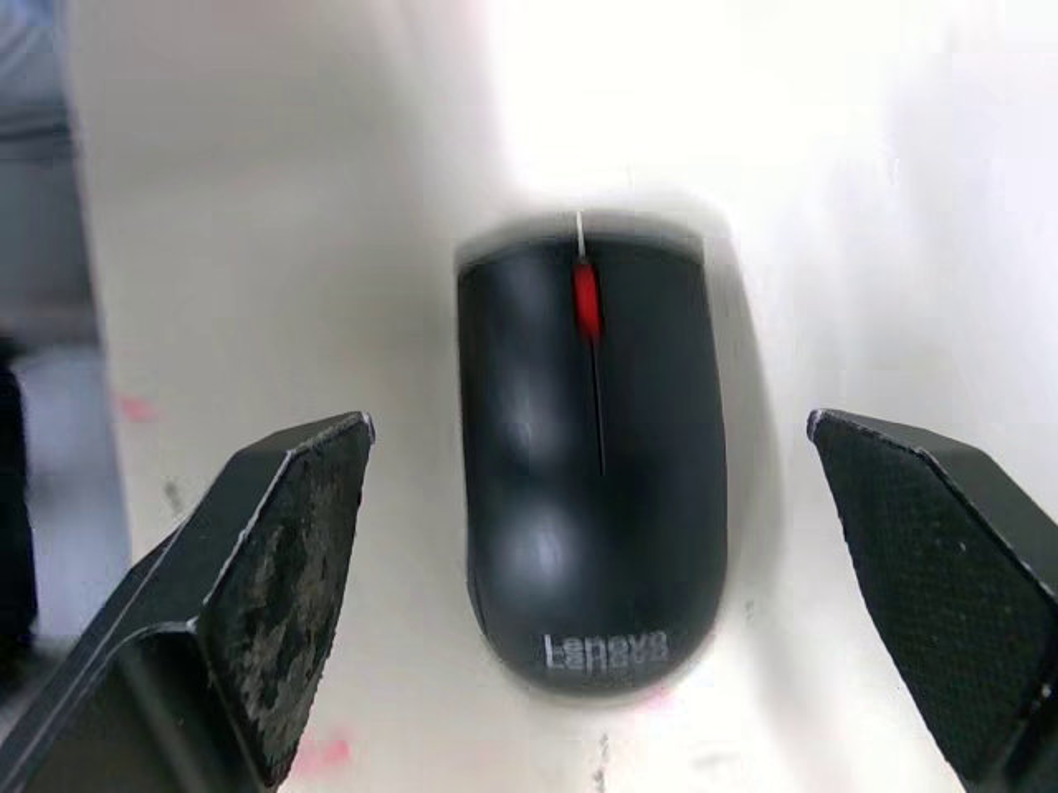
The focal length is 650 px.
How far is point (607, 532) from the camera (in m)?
0.136
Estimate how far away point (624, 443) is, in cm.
14.0
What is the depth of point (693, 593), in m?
0.138
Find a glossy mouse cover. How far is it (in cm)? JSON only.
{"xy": [592, 436], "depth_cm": 13.9}
